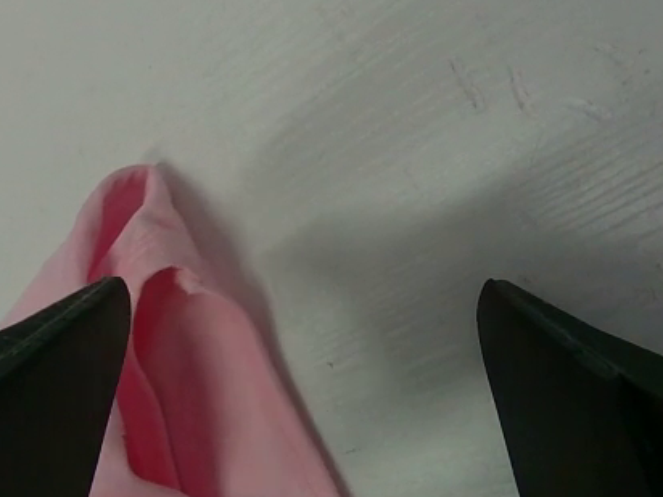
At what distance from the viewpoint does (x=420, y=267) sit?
16.0cm

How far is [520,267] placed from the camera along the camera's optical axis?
0.148 m

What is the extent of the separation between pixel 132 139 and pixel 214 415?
9.4cm

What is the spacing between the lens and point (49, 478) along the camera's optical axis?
10.6 centimetres

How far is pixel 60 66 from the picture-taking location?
226 mm

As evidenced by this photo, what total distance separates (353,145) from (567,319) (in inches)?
2.98

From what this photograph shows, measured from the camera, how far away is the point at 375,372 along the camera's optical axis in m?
0.169

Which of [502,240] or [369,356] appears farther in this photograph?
[369,356]

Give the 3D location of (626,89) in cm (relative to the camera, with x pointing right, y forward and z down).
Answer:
(6.2, 13.4, -3.4)

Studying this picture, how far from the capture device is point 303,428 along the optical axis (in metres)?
0.180

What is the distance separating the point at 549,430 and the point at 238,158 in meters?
0.116

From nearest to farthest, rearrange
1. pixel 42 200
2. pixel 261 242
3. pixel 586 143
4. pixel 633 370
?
pixel 633 370 → pixel 586 143 → pixel 261 242 → pixel 42 200

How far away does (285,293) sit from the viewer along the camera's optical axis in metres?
0.181

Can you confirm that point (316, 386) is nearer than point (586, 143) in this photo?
No

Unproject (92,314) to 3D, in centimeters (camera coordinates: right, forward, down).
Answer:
(-4.7, 12.5, 1.3)

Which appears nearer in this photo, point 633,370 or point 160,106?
point 633,370

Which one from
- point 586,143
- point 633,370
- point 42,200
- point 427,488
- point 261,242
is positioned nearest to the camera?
point 633,370

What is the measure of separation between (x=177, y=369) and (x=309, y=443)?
45 millimetres

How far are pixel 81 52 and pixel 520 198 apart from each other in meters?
0.163

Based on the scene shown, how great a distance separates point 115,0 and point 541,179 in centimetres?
15.5

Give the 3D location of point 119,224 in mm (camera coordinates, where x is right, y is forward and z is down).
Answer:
(-67, 197, -8)

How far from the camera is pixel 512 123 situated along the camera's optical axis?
146 mm

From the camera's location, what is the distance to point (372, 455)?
0.171m
